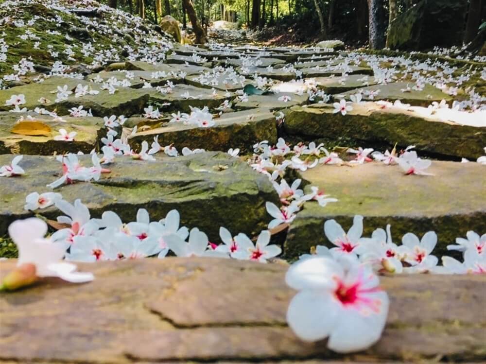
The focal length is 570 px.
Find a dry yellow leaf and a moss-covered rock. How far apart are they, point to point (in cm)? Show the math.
Dry yellow leaf: at (31, 128), depth ≈ 129.6 cm
Moss-covered rock: at (217, 133), depth ≈ 133.4 cm
Offset in the image plane ≈ 42.0 cm
Depth offset = 133.4 − 129.6 = 3.8 cm
Total distance = √(offset in the image plane² + depth offset²) = √(42.0² + 3.8²) = 42.2 cm
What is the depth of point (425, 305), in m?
0.691
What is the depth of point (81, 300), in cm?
69.5
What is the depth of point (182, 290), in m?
0.706
